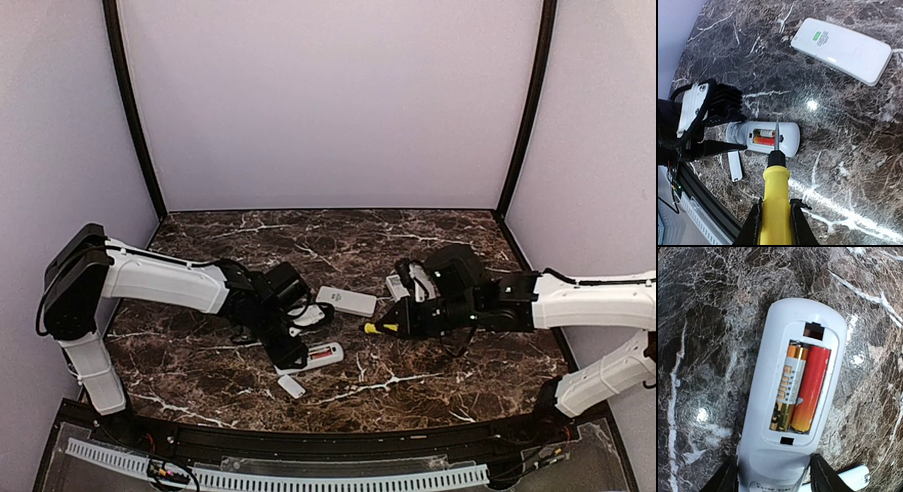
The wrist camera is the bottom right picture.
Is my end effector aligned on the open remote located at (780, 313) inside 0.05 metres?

no

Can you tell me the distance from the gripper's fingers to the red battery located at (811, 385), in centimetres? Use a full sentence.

Measured at the fingertips, my distance to the red battery located at (811, 385) is 5.2 centimetres.

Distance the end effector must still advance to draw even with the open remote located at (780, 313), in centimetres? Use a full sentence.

In the gripper's forward direction, the gap from the tips to the open remote located at (780, 313) measures 2.0 centimetres.

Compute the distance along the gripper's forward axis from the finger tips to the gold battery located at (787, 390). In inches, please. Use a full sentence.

Projected onto the approach axis, the distance from the fingertips to the gold battery located at (787, 390) comes to 0.3 inches.

